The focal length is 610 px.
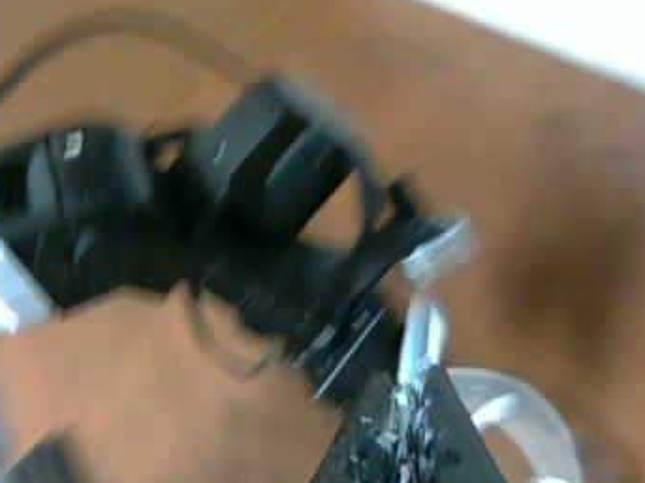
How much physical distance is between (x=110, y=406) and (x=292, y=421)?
24.4cm

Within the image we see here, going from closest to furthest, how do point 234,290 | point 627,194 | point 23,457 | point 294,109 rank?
1. point 294,109
2. point 234,290
3. point 627,194
4. point 23,457

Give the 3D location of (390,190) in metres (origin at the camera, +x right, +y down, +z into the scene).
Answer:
(0.044, -0.032, 0.385)

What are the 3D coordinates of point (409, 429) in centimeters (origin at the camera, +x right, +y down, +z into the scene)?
(1.1, 2.3, 7.7)

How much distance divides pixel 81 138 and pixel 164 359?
488 millimetres

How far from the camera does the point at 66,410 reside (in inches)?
30.32

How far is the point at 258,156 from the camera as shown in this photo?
0.30 metres

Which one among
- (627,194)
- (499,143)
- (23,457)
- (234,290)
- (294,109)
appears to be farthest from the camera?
(23,457)

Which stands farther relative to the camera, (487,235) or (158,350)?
(158,350)

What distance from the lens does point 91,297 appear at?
28.3 centimetres

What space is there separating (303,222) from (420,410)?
25.0cm

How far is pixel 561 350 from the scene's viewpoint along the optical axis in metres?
0.54

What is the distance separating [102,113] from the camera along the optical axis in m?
0.94

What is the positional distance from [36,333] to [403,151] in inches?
21.49

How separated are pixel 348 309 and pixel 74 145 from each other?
0.16 m

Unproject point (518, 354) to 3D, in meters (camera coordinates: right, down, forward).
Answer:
(0.181, 0.104, 0.552)

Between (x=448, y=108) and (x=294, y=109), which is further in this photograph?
(x=448, y=108)

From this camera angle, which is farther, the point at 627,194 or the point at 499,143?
the point at 499,143

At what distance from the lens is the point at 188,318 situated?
29.76 inches

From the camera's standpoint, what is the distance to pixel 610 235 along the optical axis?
56.7 cm

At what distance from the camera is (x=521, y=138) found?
2.192ft

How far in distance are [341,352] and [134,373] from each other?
1.549 ft

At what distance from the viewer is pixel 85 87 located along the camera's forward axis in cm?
90.1
